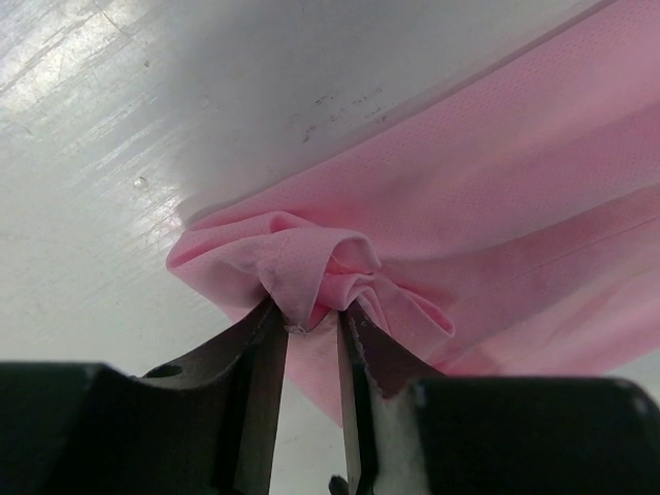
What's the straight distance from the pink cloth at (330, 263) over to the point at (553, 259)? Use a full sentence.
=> The segment joining the pink cloth at (330, 263) and the point at (553, 259) has a length of 9.1 cm.
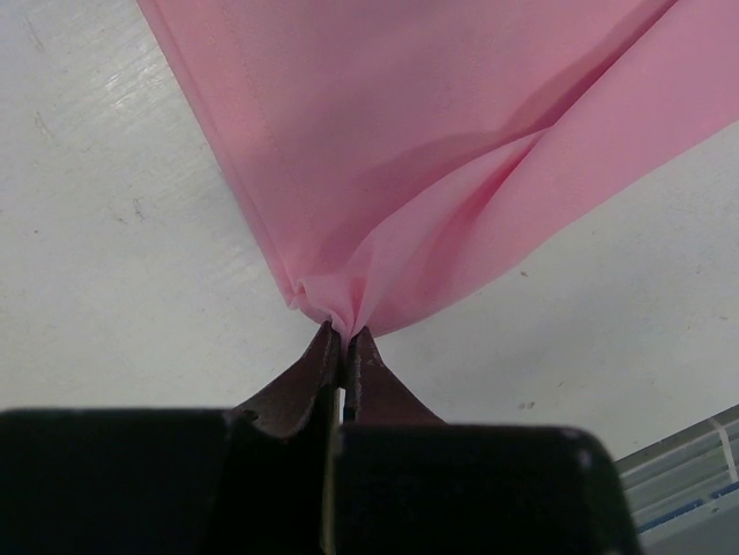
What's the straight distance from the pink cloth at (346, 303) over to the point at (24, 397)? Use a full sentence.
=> The segment joining the pink cloth at (346, 303) and the point at (24, 397) has a length of 15.6 cm.
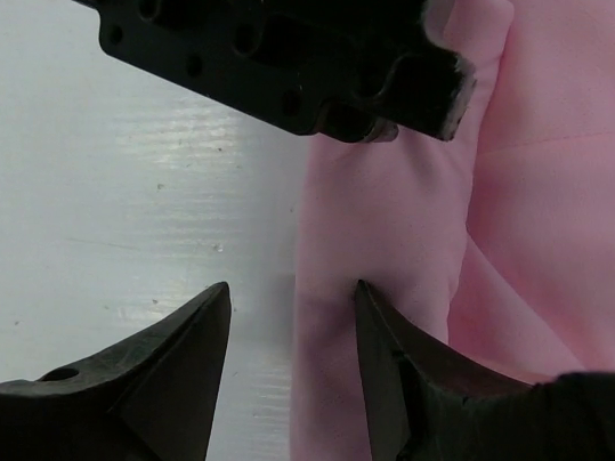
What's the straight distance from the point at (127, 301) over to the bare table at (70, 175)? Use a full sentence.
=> The segment joining the point at (127, 301) and the bare table at (70, 175) has a length of 5.8 cm.
